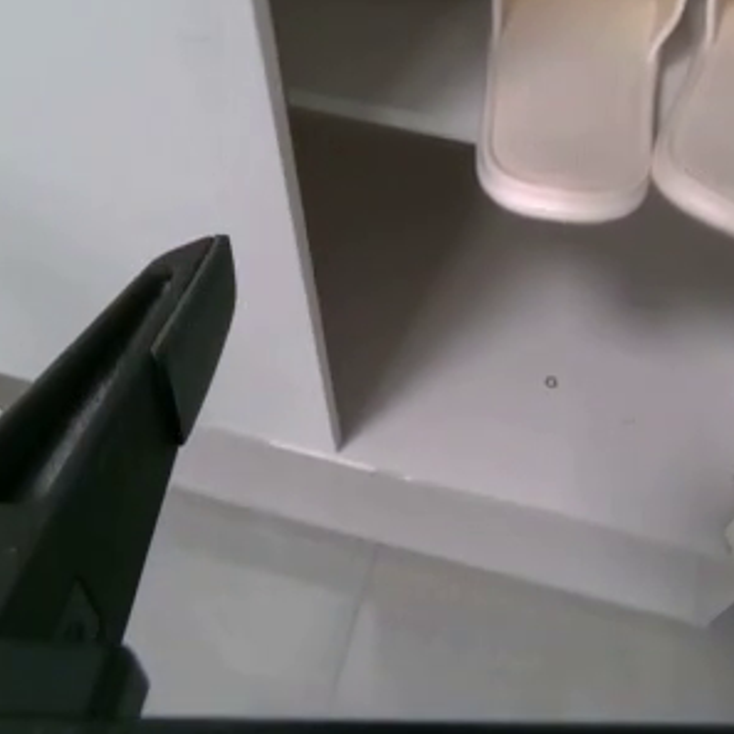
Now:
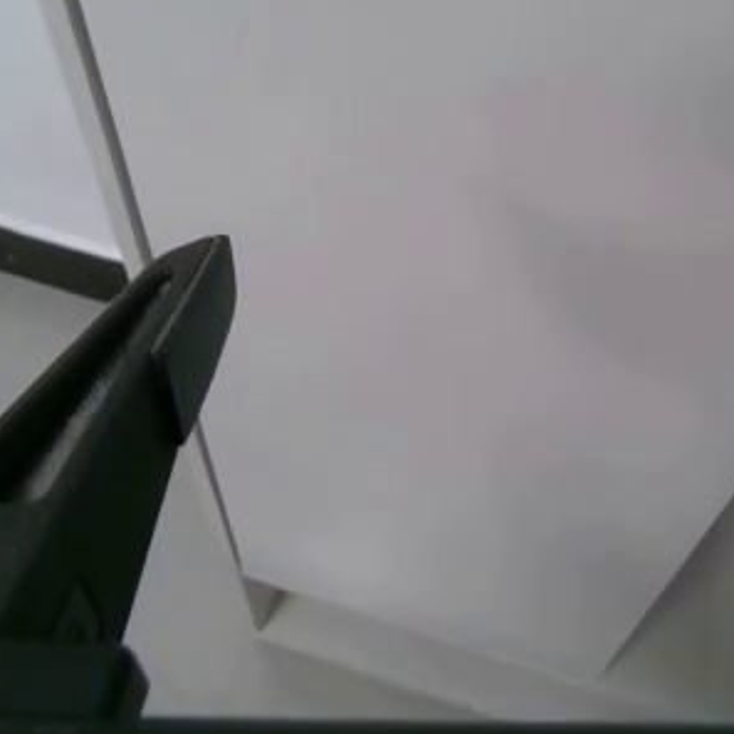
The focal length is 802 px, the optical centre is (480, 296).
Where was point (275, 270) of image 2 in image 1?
out of view
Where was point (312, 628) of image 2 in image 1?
hidden
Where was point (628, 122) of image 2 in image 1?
out of view
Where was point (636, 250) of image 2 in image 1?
out of view
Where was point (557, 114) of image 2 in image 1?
out of view
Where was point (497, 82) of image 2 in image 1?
out of view
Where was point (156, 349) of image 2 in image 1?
on the gripper
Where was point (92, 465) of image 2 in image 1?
on the gripper
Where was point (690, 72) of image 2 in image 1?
out of view
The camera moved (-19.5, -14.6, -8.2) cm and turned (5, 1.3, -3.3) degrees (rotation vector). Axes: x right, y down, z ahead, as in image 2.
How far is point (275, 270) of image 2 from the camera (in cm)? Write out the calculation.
Match in image 1: out of view, so can't triangulate
Depth ~ 35.1 cm
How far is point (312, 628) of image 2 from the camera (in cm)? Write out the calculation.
Match in image 1: hidden, so can't triangulate
Depth ~ 73.1 cm
